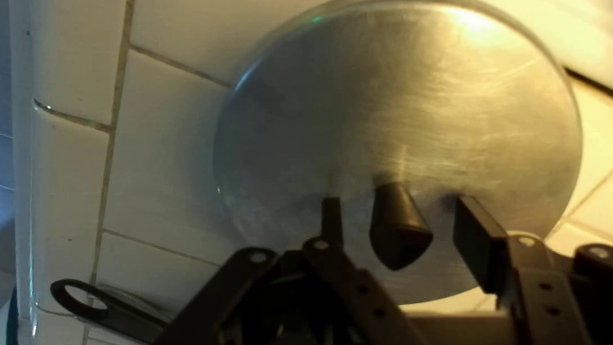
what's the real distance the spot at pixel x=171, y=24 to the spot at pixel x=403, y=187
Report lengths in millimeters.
111 millimeters

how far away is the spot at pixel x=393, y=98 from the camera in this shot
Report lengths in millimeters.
143 millimeters

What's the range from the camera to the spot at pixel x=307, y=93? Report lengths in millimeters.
146 millimeters

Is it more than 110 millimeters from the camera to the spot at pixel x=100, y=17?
yep

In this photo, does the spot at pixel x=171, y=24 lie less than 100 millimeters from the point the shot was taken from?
nope

